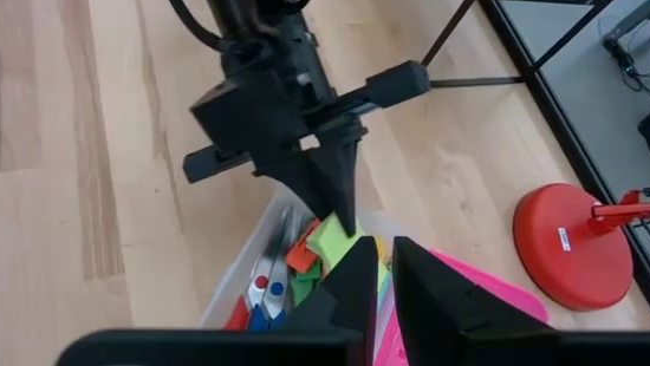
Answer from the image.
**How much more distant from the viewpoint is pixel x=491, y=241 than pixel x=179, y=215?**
0.090 m

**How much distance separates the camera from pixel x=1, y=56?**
0.343 m

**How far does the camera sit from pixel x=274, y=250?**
0.333 m

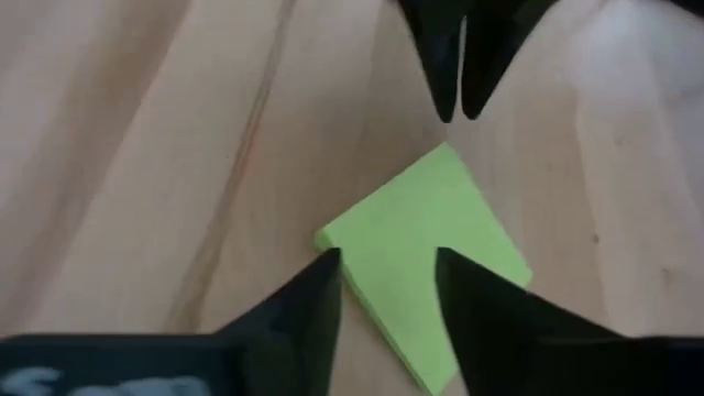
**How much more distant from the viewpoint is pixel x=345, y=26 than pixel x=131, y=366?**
0.164 m

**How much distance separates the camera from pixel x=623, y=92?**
0.262 m

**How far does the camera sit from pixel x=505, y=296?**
0.073 m

